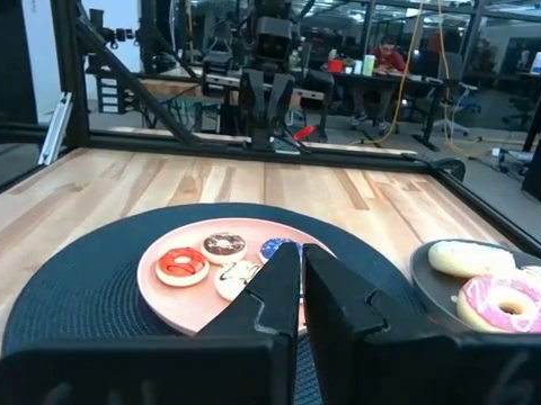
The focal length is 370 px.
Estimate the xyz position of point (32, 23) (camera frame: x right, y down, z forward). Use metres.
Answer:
(-2.006, -1.513, 3.072)

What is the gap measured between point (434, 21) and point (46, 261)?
411.8cm

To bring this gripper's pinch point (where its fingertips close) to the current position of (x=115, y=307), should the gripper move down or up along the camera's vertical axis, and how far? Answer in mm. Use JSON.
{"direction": "down", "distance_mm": 75}

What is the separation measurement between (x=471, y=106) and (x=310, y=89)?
4242 mm

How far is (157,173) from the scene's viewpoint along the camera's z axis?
64.3 centimetres

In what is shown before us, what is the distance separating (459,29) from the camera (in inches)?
142.40

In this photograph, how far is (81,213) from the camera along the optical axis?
0.490 m

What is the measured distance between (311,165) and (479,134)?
4.145 m

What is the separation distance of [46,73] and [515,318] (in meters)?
3.878

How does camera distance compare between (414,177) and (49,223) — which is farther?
(414,177)

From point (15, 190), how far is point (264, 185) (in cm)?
37.9

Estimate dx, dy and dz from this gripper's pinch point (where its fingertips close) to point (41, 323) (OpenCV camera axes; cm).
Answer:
(-20.1, 8.2, 19.3)

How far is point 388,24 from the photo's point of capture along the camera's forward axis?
3.534 m

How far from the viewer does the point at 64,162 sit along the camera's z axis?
0.658 meters

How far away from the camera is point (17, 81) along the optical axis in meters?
3.106

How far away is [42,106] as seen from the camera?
329.5cm

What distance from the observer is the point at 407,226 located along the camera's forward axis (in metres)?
0.537

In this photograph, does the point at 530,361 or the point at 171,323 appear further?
the point at 171,323

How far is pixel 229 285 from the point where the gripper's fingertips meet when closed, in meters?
0.237

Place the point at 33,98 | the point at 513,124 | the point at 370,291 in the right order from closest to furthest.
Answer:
the point at 370,291, the point at 33,98, the point at 513,124

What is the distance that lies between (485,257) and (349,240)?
0.155 m

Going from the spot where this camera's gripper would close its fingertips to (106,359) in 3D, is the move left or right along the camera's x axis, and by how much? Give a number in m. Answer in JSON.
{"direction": "left", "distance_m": 0.027}

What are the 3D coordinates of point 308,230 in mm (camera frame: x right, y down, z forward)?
(51, 37, 492)

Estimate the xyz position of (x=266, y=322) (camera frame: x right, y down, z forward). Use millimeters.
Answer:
(-1, 20, 62)

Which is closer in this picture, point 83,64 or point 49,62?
point 83,64

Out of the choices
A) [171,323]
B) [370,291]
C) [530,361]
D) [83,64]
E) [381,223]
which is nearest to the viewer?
[530,361]

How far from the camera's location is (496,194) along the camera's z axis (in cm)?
311.1
